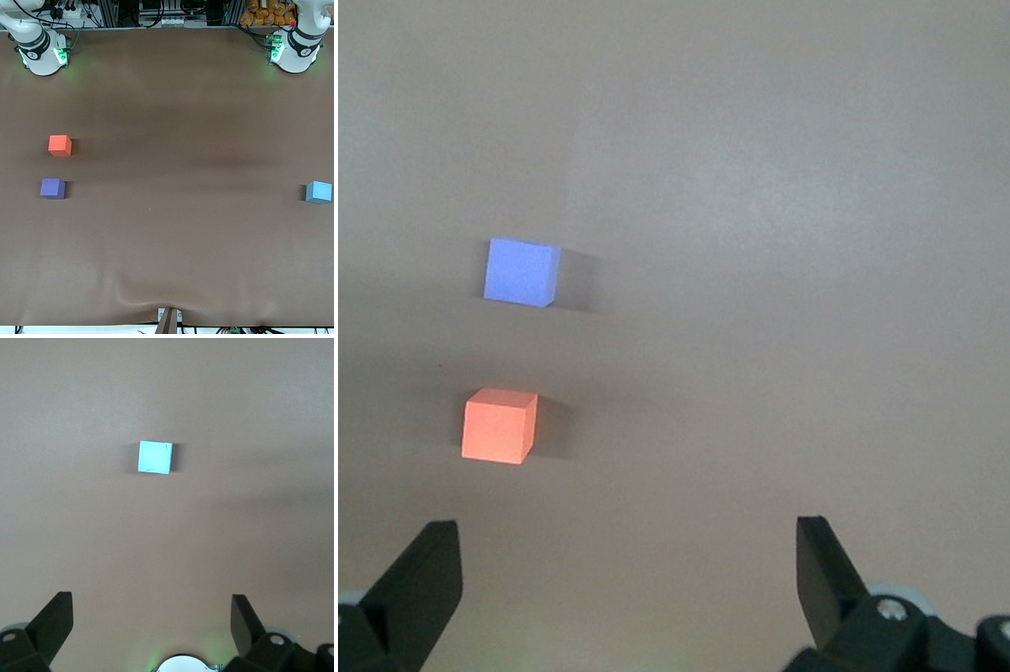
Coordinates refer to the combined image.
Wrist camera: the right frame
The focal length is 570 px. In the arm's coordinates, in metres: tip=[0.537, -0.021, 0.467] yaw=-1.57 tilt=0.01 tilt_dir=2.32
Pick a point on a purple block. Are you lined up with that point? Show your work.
Purple block: at (521, 271)
Spot straight below the gripper: (657, 320)
Error right in the picture ≈ -0.131 m
Error up in the picture ≈ 0.059 m
Picture right, in the arm's axes = (cos(yaw), sin(yaw)) = (cos(-1.57), sin(-1.57)) = (0.001, -1.000)
Picture up, in the arm's axes = (-sin(yaw), cos(yaw)) = (1.000, 0.001)
Move = error right × picture right + error up × picture up = -0.131 × (0.001, -1.000) + 0.059 × (1.000, 0.001) = (0.059, 0.131) m
New position = tip + move = (0.537, -0.021) + (0.059, 0.131) = (0.596, 0.110) m
Distance to move = √(0.059² + 0.131²) = 0.144 m
Lined up (within 0.02 m)? 0.144 ≥ 0.02, so no
